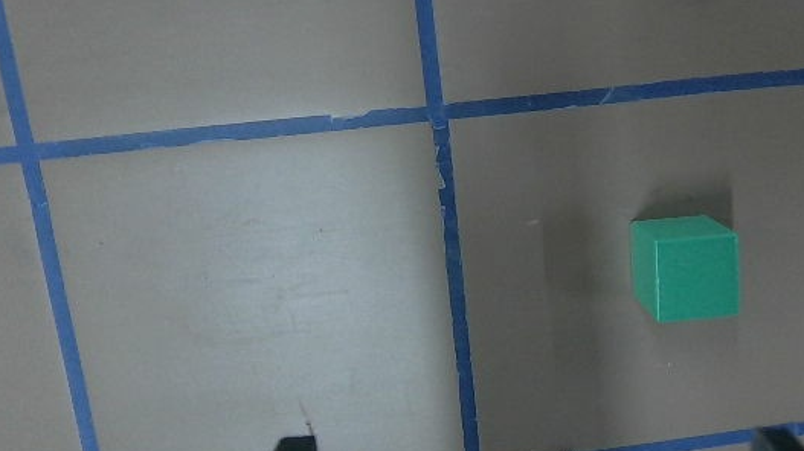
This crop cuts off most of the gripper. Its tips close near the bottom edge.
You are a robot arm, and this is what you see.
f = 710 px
Compute the distance from the fingertips to the green block. Report lengths in cm. 26.2
